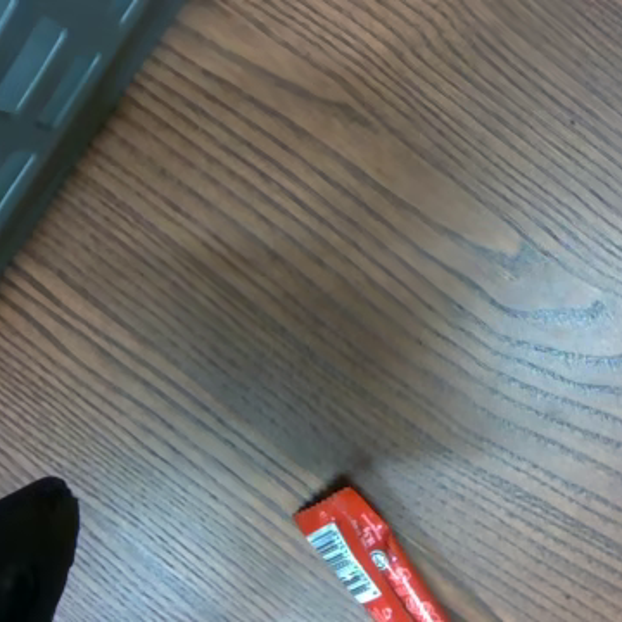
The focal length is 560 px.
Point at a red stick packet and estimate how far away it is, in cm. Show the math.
Pixel: (348, 533)
Endpoints: (346, 587), (398, 546)
Size in the image = √((398 - 346)² + (587 - 546)²) = 66 px
Physical size ≈ 2.6 cm
Distance = focal length · physical size / size in the image = 560 · 2.6 / 66 = 22.1 cm
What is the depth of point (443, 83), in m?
0.213
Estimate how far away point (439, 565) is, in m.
0.229
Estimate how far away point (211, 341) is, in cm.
22.4
